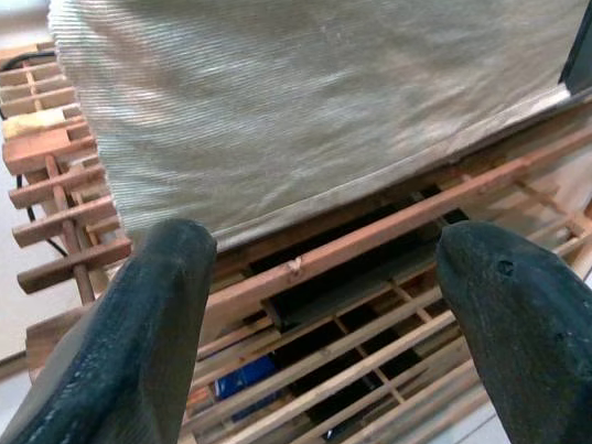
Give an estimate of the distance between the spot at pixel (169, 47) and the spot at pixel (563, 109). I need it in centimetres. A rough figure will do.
38cm

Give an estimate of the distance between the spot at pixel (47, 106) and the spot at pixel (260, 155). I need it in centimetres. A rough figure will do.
35cm

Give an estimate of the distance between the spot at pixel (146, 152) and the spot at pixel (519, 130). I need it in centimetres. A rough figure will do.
33cm

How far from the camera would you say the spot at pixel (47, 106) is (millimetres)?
464mm

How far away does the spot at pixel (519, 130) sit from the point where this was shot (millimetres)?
384mm

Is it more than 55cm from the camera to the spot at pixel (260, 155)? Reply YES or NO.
NO

